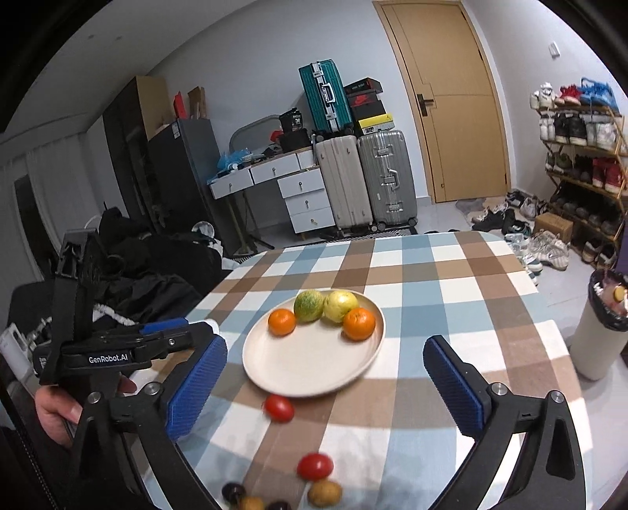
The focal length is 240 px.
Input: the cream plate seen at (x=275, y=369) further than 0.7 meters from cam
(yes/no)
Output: No
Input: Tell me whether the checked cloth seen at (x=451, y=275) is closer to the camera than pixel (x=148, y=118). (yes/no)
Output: Yes
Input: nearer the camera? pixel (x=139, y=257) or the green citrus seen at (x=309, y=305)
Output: green citrus seen at (x=309, y=305)
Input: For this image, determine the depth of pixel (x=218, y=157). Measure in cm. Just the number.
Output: 204.6
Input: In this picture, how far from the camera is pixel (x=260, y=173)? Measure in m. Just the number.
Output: 1.713
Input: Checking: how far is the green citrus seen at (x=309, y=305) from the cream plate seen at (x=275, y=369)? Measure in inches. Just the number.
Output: 4.1
